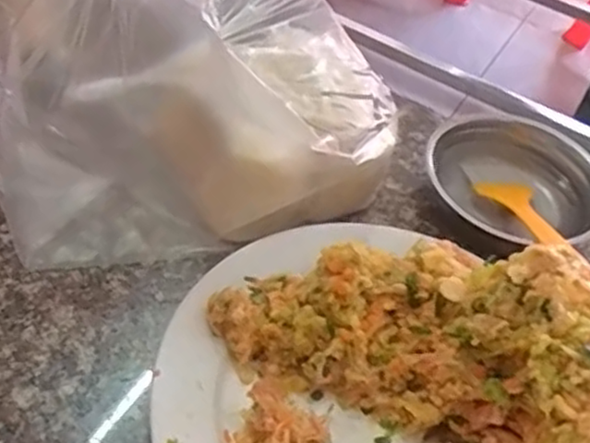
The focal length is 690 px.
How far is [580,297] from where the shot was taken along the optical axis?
13.79 inches

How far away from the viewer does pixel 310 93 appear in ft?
1.45

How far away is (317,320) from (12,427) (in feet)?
0.57

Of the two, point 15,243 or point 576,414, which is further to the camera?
point 15,243

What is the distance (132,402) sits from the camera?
37.1 cm

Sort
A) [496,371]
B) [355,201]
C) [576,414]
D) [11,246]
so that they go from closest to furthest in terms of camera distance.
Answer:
1. [576,414]
2. [496,371]
3. [11,246]
4. [355,201]

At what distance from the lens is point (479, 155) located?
0.52 metres

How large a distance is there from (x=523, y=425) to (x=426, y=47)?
5.725 ft

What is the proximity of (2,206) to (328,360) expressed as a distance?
0.23m

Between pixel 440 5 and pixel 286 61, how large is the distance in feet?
5.72

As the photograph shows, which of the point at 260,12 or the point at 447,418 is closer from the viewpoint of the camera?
the point at 447,418

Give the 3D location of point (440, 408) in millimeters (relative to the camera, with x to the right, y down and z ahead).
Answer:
(74, 98, 373)

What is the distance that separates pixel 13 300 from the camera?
405 mm

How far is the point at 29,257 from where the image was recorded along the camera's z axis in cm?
42.5

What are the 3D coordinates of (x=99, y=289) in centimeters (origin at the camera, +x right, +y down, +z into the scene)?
(-12.2, 4.2, 42.0)

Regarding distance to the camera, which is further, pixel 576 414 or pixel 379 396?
pixel 379 396

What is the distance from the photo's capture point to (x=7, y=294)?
407mm

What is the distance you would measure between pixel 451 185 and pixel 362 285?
170 mm

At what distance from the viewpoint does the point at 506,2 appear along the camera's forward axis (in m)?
2.14

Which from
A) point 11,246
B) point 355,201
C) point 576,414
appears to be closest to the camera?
point 576,414

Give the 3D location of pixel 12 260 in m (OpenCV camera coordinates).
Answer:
(-0.180, 0.025, 0.423)

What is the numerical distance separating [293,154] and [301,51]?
9.0 centimetres

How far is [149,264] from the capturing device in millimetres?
438
